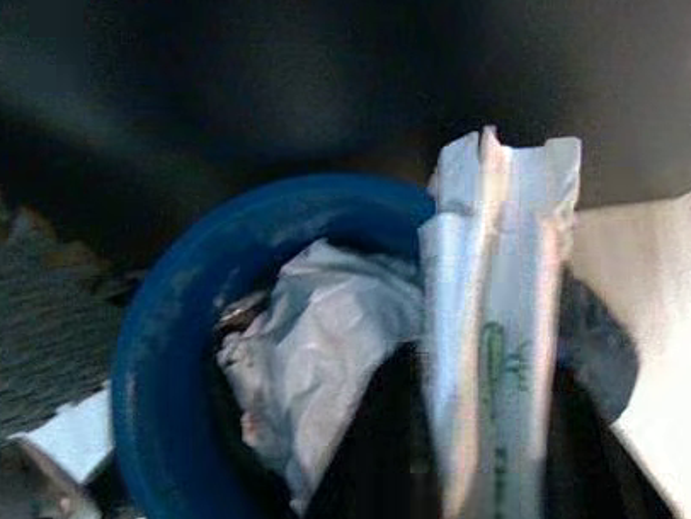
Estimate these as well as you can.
**Question:** Report the depth value at the spot at (x=320, y=351).
**Answer:** 536 mm

**Question:** What depth would a depth sensor at the camera report for the spot at (x=254, y=441)?
**Answer:** 549 mm

**Question:** depth from camera for the spot at (x=232, y=290)
**Answer:** 553 mm

**Question:** Please tell me the depth of the spot at (x=273, y=188) as seen from the camera.
**Answer:** 478 mm

**Question:** Give the depth of the spot at (x=365, y=310) relative to the camera.
**Answer:** 528 mm

**Question:** Which sits in front relative to the camera, the spot at (x=244, y=220) or the spot at (x=441, y=455)?
**Answer:** the spot at (x=441, y=455)

**Question:** Roughly how far is the spot at (x=441, y=455) from the spot at (x=232, y=290) in the actual scene?
**Answer:** 484 mm

